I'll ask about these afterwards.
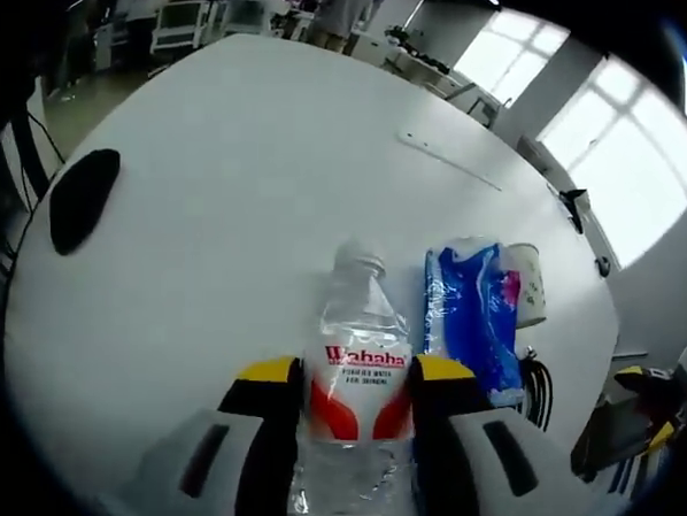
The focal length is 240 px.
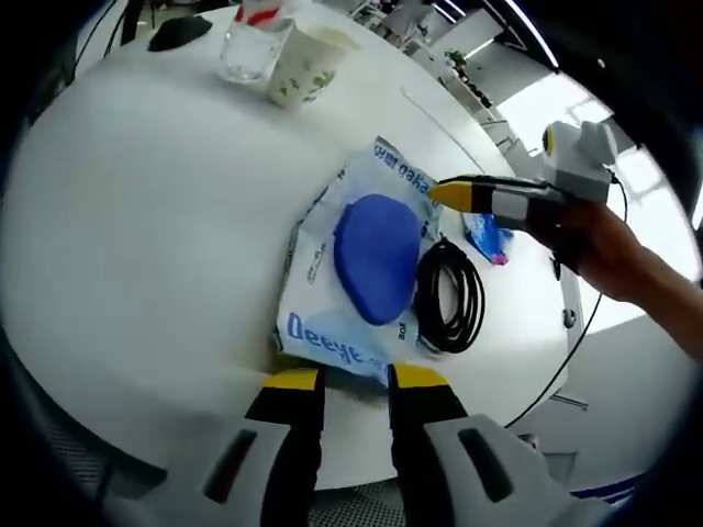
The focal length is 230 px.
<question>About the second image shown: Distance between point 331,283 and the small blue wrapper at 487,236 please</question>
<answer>About 30.2cm</answer>
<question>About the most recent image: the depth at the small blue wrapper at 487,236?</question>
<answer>About 33.3cm</answer>
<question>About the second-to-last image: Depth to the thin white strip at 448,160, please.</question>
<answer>About 39.2cm</answer>
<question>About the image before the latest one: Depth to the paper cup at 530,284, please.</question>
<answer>About 19.1cm</answer>
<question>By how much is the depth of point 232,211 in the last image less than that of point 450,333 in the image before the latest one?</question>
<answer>3.4cm</answer>
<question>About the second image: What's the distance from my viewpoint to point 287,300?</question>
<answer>About 11.3cm</answer>
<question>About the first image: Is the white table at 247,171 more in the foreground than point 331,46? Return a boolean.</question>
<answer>True</answer>
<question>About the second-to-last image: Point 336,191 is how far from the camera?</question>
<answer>About 22.8cm</answer>
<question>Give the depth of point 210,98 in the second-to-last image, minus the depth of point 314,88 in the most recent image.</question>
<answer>8.3cm</answer>
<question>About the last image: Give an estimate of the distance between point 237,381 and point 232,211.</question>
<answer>About 10.0cm</answer>
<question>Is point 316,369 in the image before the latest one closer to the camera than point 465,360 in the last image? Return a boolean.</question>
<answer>True</answer>
